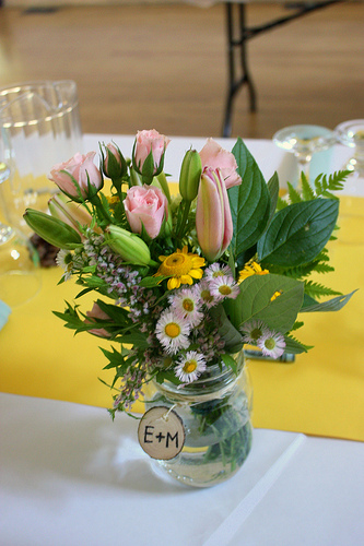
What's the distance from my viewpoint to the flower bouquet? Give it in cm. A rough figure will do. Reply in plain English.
Roughly 66 centimetres.
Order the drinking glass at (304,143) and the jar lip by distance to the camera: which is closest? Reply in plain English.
I'd say the jar lip.
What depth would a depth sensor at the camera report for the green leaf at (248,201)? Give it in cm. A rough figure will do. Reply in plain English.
Its depth is about 73 centimetres.
